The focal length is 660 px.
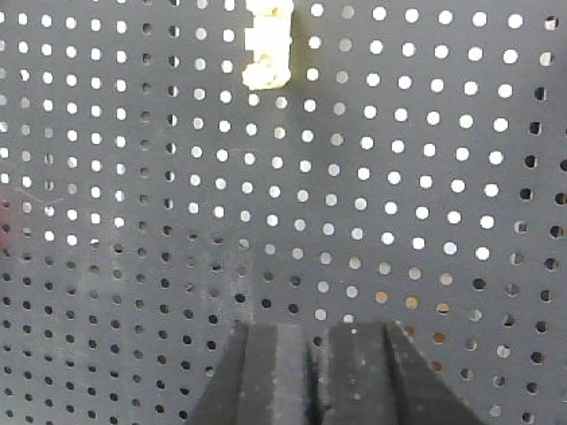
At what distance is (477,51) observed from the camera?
12.15 inches

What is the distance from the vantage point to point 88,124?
39.1cm

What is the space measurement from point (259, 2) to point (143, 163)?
11.9 centimetres

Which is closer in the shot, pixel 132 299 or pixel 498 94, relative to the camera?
pixel 498 94

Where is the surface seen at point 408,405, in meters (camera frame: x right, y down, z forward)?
(0.016, 0.024, 0.085)

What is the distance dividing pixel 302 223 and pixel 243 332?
25.1 cm

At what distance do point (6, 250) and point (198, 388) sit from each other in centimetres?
15.2

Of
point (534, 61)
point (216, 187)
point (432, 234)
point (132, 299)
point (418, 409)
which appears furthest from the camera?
point (132, 299)

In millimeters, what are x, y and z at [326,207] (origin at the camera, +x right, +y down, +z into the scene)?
(23, -2, 351)

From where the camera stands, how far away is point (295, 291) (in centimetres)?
36.8

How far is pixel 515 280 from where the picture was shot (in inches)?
12.78

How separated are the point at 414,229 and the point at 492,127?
0.06m

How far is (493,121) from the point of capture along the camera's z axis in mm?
313

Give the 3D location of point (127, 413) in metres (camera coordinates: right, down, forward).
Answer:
(-0.097, 0.125, 0.426)

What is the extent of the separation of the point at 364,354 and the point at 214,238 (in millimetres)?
286

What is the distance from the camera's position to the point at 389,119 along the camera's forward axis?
329 mm

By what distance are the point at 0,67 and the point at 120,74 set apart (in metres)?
0.08

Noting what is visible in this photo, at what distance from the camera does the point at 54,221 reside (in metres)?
0.41

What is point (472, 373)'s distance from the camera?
346 mm

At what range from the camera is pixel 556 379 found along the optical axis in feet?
1.08

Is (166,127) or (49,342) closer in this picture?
(166,127)

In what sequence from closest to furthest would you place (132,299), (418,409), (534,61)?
1. (418,409)
2. (534,61)
3. (132,299)

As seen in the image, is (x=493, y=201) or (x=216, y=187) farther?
(x=216, y=187)
